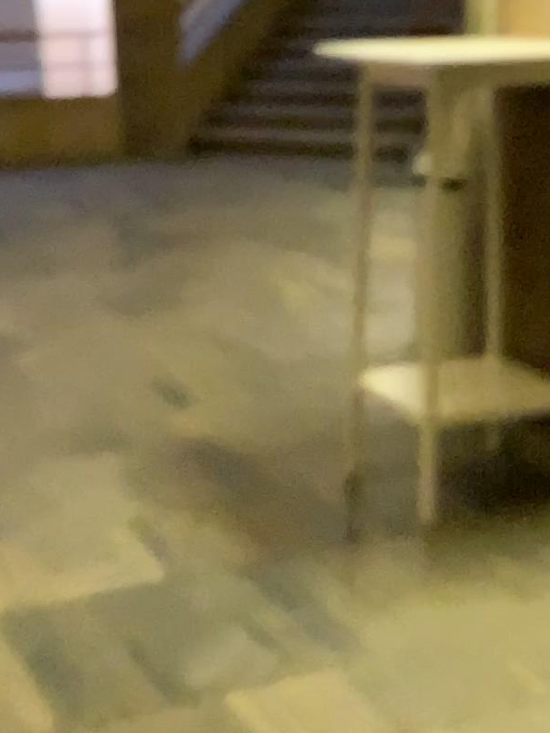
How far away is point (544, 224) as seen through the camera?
4.15 metres

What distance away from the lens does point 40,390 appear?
16.3ft

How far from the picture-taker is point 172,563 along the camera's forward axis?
3.56m

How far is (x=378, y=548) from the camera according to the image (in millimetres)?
3623

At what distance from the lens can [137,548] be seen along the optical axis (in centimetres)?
365

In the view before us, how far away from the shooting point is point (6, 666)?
306cm

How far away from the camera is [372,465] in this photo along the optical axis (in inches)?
164
